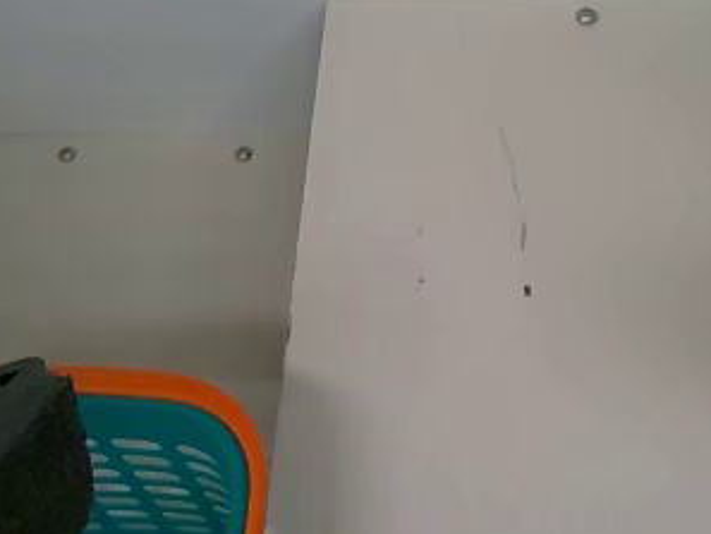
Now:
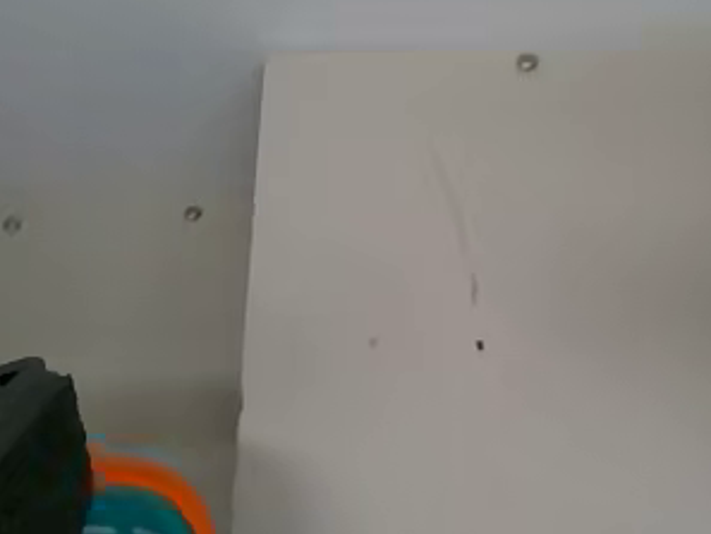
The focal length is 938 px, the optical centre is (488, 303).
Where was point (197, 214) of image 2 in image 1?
[248, 154]
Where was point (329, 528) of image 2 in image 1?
[368, 458]
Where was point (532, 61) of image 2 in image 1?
[591, 15]
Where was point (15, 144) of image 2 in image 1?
[74, 75]
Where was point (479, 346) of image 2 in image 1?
[526, 291]
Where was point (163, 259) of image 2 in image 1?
[212, 198]
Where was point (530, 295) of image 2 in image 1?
[578, 246]
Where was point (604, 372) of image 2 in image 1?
[648, 325]
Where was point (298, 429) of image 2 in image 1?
[342, 362]
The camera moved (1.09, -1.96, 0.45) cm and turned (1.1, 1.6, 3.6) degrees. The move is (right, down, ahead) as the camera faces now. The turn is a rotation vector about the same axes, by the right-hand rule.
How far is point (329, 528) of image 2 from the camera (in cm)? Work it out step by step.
In image 1: (368, 458)
Lens distortion: small
Corrected for the turn = (368, 458) rotated by (-1.1, -1.6, -3.6) degrees = (351, 485)
Parallax in y = 485 − 528 = -43 px
Pixels from centre = 485 − 303 = 182 px
Depth = (focal length × move down − pixels from centre × move ahead) ÷ parallax = (938 × (-1.96) − 182 × 0.45) ÷ (-43) = (-1838.48 − 81.9) ÷ (-43) = -1920.38 ÷ (-43) = 44.7 cm
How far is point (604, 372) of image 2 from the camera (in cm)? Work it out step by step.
In image 1: (648, 325)
Lens distortion: small
Corrected for the turn = (648, 325) rotated by (-1.1, -1.6, -3.6) degrees = (623, 334)
Parallax in y = 334 − 372 = -38 px
Pixels from centre = 334 − 303 = 31 px
Depth = (focal length × move down − pixels from centre × move ahead) ÷ parallax = (938 × (-1.96) − 31 × 0.45) ÷ (-38) = (-1838.48 − 13.95) ÷ (-38) = -1852.43 ÷ (-38) = 48.7 cm
